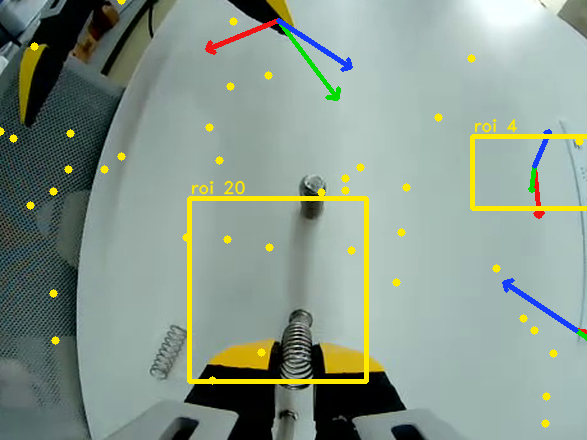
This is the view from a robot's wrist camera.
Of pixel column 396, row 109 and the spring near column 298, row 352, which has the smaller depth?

spring near column 298, row 352

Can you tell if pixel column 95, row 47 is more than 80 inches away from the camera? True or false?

false

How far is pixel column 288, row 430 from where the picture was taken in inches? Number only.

6.5

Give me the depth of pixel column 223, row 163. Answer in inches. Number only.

8.5

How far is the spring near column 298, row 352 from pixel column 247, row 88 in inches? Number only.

8.8

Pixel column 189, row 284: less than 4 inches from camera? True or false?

false

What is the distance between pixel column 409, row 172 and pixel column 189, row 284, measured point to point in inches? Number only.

7.8

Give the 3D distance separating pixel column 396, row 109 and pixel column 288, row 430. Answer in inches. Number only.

11.3

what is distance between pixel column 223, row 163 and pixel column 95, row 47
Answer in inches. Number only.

70.1

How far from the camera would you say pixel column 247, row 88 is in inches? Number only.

9.1

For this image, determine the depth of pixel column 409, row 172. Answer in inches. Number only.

8.1

